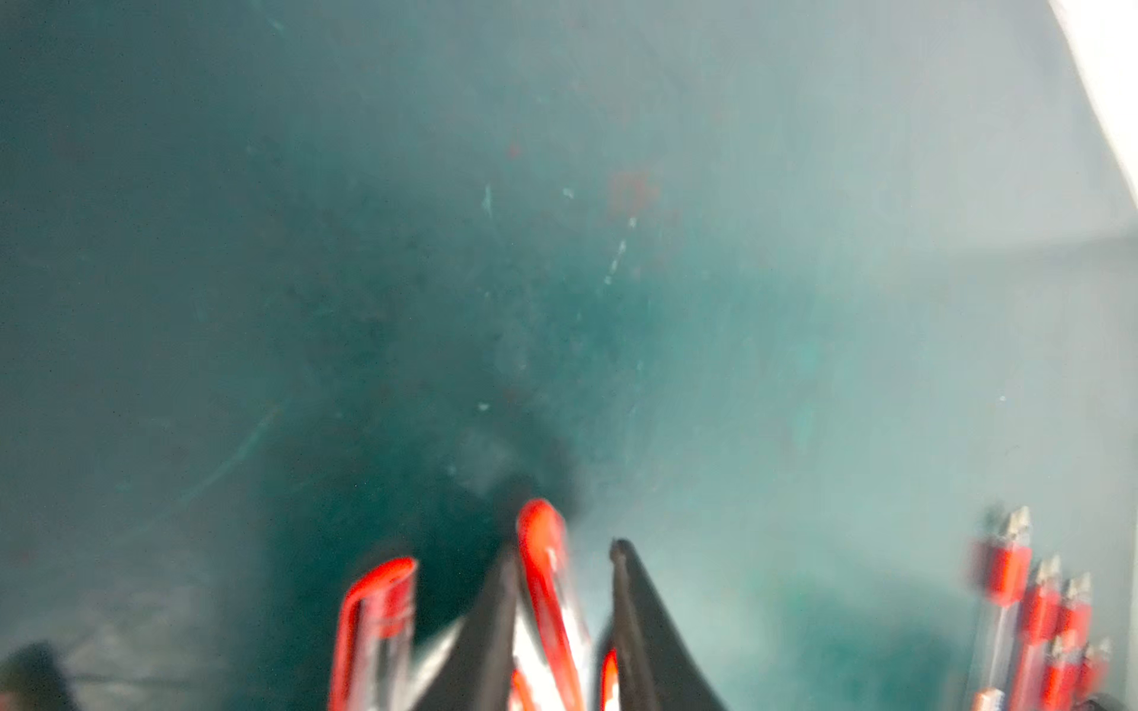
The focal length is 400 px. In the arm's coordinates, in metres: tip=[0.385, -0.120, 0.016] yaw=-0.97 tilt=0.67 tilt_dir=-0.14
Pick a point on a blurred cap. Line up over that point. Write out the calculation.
Blurred cap: pixel (541, 554)
Going straight down, the gripper lands at: (560, 564)
Gap right in the image ≈ -0.005 m
Gap up in the image ≈ 0.003 m
Image right, in the arm's axes = (cos(yaw), sin(yaw)) = (cos(-0.97), sin(-0.97)) = (0.565, -0.825)
Image up, in the arm's axes = (-sin(yaw), cos(yaw)) = (0.825, 0.565)
Move = gap right × image right + gap up × image up = -0.005 × (0.565, -0.825) + 0.003 × (0.825, 0.565) = (0.000, 0.006) m
Goal = tip + move = (0.385, -0.120) + (0.000, 0.006) = (0.385, -0.114) m
Length of the move = √(0.000² + 0.006²) = 0.006 m
Lined up already (within 0.02 m)? 0.006 < 0.02, so yes
